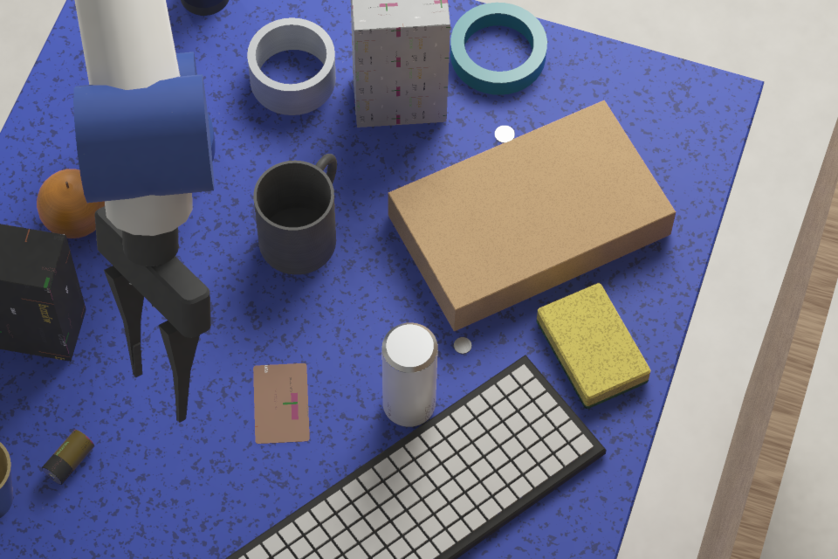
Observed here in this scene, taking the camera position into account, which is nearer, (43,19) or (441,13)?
(441,13)

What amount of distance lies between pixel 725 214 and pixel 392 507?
1.196m

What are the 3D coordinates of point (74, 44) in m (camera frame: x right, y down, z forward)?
(-0.377, -0.256, 2.394)

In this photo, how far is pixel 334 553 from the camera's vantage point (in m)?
2.104

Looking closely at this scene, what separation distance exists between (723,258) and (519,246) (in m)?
0.977

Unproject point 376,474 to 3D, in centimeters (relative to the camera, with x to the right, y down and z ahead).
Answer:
(-4.1, 19.1, 214.5)

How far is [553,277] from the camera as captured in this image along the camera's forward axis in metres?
2.239

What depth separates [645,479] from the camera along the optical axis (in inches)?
117.46

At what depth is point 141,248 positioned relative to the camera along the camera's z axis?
5.720 ft

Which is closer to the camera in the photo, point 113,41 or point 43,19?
point 113,41

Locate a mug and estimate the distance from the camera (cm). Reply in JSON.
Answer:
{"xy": [297, 215], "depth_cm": 229.2}

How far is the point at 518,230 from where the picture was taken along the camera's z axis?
2.236 m

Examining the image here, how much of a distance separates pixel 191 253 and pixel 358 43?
28.3 centimetres

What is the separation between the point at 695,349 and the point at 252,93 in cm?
95.6

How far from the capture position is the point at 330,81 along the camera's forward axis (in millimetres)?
2344

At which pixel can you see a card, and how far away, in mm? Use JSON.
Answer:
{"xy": [281, 403], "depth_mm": 2194}

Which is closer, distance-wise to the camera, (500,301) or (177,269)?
(177,269)

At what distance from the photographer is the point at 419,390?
2.109m

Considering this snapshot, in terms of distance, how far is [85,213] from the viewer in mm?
2234
